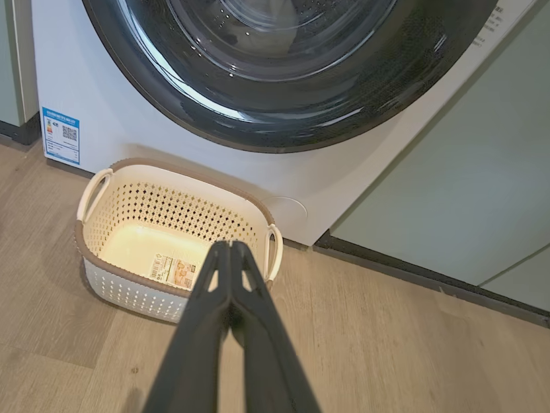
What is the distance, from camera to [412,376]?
0.688 m

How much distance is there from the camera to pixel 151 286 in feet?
1.341

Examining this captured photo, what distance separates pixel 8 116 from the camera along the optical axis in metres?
0.541

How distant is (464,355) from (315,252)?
1.359 feet

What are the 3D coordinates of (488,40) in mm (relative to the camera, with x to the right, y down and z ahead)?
(266, -208, 430)

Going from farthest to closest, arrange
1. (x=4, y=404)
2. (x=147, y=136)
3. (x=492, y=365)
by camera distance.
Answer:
(x=492, y=365)
(x=147, y=136)
(x=4, y=404)

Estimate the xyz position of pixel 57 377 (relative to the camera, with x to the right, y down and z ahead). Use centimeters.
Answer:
(-30.3, 24.1, 41.5)

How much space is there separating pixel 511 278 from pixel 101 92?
0.972 meters

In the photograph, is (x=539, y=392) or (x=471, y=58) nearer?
(x=471, y=58)

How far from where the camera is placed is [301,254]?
30.59 inches

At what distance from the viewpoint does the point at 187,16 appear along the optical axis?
0.431 meters

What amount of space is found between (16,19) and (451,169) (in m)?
0.724

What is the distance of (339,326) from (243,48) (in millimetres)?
551

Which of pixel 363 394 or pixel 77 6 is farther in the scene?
pixel 363 394

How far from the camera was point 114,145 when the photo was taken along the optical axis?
0.584 metres

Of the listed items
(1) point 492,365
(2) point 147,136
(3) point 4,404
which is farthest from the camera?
(1) point 492,365

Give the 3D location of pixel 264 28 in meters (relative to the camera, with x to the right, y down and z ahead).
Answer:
(-0.014, -0.241, 0.440)

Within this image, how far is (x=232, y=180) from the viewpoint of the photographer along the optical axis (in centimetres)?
63.2

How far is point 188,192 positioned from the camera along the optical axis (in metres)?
0.602

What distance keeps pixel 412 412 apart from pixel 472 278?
36.0 centimetres

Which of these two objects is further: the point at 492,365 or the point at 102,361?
the point at 492,365

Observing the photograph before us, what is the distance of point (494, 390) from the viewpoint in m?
0.768

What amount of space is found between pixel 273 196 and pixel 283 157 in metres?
0.102
